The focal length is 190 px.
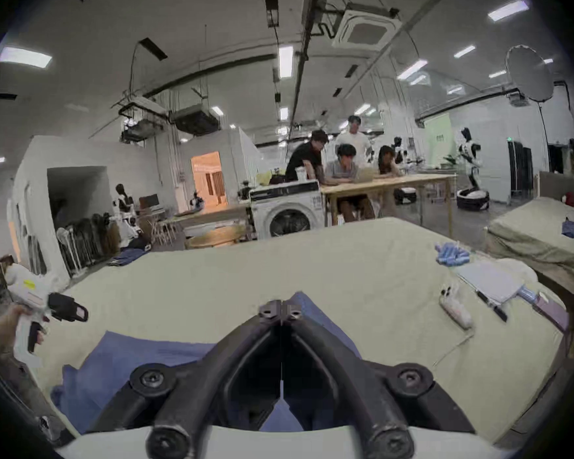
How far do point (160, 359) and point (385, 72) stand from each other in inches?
326.54

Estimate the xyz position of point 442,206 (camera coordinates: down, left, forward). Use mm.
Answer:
(-430, -3283, 3022)

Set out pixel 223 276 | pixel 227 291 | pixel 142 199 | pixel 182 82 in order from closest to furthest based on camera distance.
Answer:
1. pixel 227 291
2. pixel 223 276
3. pixel 182 82
4. pixel 142 199

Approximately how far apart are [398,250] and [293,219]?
3.433 ft

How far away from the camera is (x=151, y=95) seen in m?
2.872

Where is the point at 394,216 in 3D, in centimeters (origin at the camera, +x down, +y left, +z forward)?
(-15.8, -144.7, 223.6)

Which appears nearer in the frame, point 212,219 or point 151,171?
point 212,219

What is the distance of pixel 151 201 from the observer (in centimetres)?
463.9

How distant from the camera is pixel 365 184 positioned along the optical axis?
1675mm

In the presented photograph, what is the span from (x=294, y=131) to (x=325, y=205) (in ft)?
26.400

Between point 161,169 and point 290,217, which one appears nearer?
point 290,217

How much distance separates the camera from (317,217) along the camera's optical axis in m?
1.575

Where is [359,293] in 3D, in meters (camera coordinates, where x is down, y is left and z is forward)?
(0.171, -0.191, 0.454)

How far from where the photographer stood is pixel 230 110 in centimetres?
766.2

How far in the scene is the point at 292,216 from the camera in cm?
159.4

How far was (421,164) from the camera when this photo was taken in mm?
3588

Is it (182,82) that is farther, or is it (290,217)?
(182,82)

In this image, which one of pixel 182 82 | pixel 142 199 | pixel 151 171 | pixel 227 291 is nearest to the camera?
pixel 227 291

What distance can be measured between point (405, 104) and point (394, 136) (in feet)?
4.690

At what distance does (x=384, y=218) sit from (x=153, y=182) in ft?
22.140

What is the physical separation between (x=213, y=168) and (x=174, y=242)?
139.87 inches

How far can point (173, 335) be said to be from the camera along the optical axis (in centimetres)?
36.2

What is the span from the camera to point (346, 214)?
211.1cm
